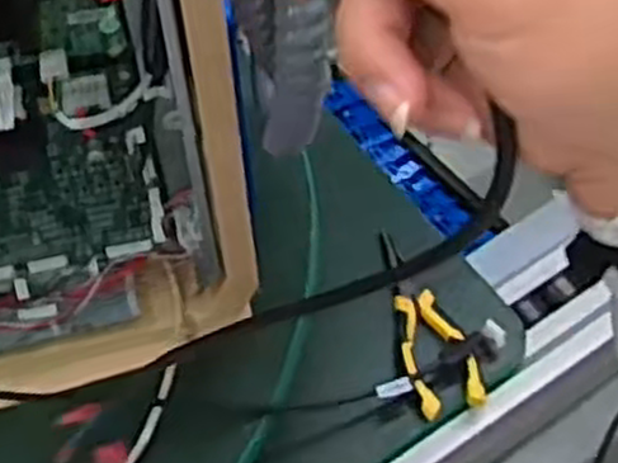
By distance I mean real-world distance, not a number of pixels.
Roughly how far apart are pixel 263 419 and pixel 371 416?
3.35 inches

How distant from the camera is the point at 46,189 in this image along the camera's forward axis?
1.927 ft

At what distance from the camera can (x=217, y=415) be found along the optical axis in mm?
677

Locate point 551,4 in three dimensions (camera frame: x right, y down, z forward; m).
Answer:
(0.057, -0.054, 0.234)

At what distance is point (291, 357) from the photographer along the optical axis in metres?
0.707

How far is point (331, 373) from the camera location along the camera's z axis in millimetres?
716

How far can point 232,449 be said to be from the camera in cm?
66.9

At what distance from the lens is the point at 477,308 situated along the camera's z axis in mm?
730

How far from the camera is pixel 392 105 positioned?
257 mm

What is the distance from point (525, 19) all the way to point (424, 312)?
519 millimetres

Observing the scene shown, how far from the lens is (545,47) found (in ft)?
0.777

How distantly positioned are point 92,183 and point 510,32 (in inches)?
15.68

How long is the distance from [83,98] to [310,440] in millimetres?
311

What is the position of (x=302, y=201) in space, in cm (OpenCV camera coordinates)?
(-0.5, -2.3, 72.8)

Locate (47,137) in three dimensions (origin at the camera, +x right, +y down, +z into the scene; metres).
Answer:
(-0.148, -0.053, 0.557)

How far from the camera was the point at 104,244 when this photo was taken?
64.6 centimetres
